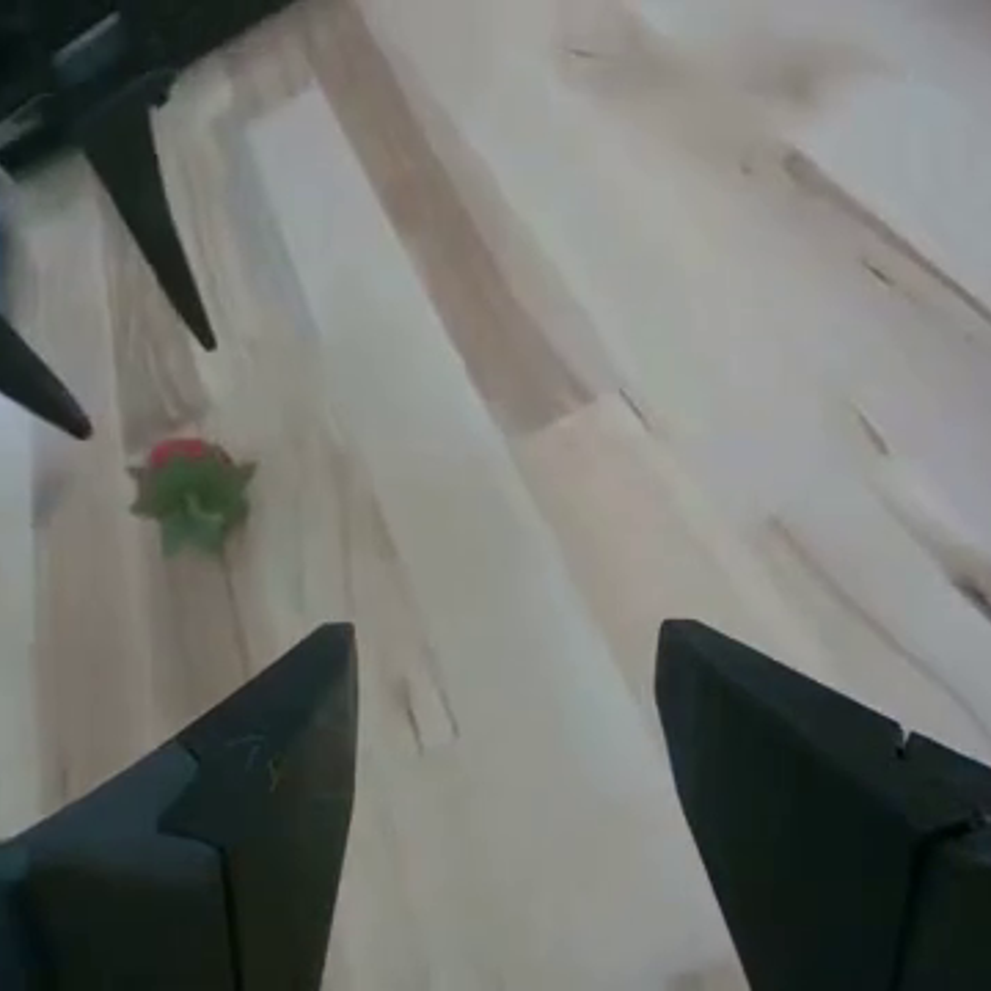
The span of the strawberry from edge to edge is 0.034 m.
